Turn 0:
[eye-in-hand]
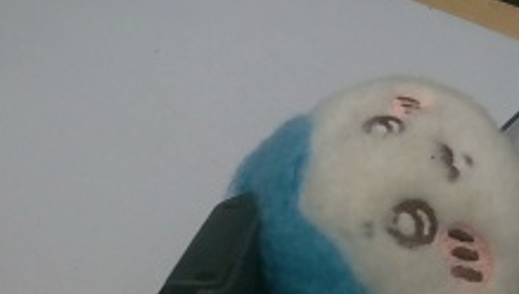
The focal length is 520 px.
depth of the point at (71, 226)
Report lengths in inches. 9.2
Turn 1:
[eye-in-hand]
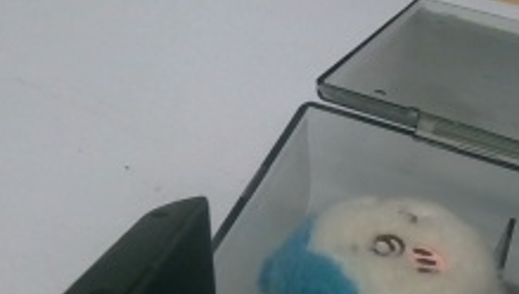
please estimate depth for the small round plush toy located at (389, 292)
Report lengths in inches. 3.8
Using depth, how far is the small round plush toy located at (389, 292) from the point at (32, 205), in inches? 5.1
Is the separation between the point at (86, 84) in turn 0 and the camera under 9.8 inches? no
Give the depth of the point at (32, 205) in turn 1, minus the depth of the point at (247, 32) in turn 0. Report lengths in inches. -7.4
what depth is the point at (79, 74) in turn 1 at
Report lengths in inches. 8.8
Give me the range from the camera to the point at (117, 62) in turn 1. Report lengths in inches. 9.0
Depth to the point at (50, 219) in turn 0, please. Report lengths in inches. 9.4
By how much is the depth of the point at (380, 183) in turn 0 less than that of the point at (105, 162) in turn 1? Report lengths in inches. 4.8
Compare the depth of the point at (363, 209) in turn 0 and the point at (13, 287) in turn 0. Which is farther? point at (13, 287) in turn 0
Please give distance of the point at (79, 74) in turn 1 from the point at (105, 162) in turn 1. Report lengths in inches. 2.1
